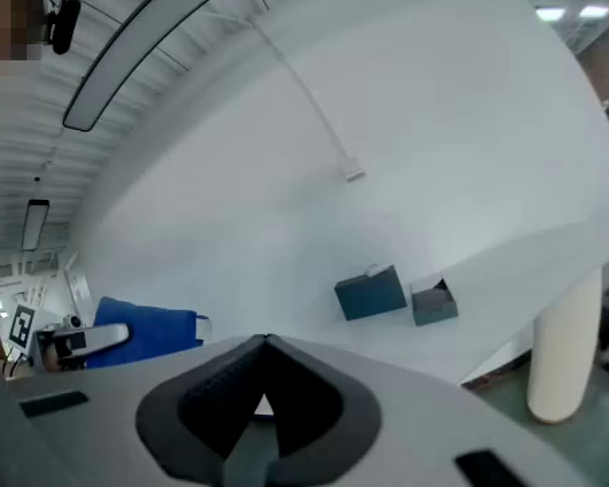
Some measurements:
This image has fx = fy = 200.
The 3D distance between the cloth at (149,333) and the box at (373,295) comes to 711 mm.
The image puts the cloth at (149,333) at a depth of 179 mm.
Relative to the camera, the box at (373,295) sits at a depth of 740 mm.
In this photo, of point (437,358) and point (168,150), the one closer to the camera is point (437,358).
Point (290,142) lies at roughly 929 mm from the camera.
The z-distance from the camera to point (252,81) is 926 mm.
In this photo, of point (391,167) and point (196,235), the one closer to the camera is point (391,167).
